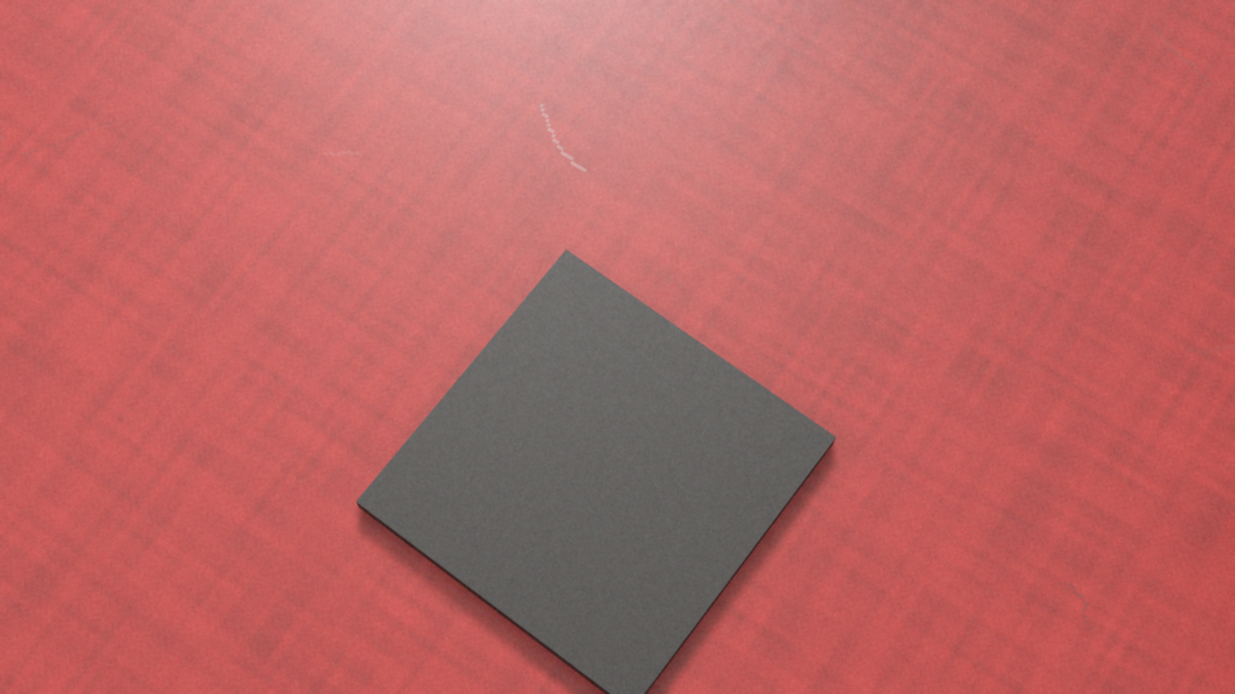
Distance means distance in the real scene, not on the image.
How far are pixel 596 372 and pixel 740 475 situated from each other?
30 mm

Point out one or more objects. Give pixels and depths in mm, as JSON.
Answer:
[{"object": "tile", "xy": [597, 477], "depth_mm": 305}]

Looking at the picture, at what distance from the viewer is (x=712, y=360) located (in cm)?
31.2

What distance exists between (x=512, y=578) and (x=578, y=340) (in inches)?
1.68

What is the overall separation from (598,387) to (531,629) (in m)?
0.043

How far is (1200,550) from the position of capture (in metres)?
0.305

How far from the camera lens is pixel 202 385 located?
31.5cm

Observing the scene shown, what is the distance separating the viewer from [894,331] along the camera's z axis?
0.318 m

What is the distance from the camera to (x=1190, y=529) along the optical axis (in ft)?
1.004

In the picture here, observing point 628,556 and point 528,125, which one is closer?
point 628,556

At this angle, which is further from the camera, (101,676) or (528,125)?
(528,125)

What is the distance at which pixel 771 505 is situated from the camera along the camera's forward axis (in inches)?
11.94

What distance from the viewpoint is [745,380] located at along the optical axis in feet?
1.021

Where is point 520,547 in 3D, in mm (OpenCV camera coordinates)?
(-16, 33, 301)

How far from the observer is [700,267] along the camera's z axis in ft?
1.058

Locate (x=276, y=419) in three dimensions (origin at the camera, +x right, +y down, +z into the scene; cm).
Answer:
(-5.8, 1.2, 31.3)

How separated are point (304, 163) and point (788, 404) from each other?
0.097 meters
